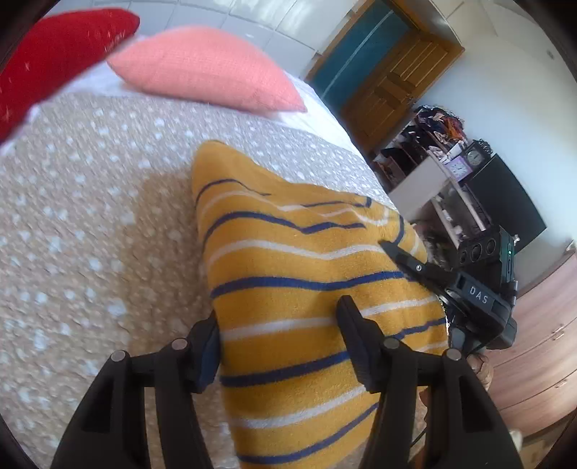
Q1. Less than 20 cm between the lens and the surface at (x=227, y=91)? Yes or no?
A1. No.

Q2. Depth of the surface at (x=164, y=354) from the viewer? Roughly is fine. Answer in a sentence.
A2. The camera is 7 cm from the surface at (x=164, y=354).

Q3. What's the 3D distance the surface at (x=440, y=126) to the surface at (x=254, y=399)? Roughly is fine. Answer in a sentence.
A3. My estimate is 229 cm.

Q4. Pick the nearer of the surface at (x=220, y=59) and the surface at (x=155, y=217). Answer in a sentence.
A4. The surface at (x=155, y=217) is nearer the lens.

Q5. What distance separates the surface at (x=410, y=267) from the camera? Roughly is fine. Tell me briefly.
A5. 18 cm.

